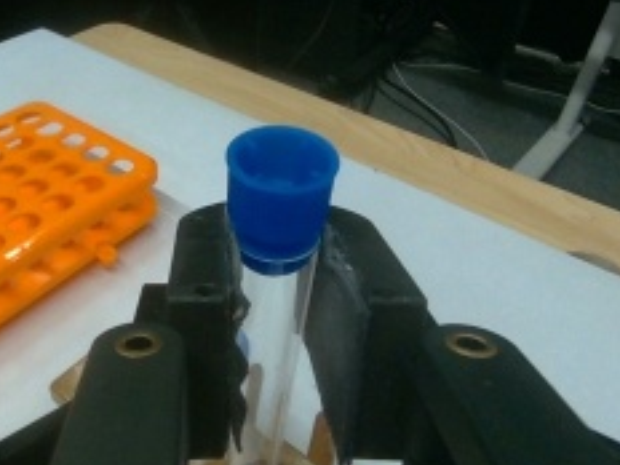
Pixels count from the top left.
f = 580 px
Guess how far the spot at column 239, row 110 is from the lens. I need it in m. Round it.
~0.52m
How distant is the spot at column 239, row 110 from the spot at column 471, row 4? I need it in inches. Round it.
~61in
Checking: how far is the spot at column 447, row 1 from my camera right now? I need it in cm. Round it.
~203cm
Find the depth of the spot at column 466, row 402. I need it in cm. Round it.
~6cm
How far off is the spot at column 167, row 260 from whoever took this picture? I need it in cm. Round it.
~34cm
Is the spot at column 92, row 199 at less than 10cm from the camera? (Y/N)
N
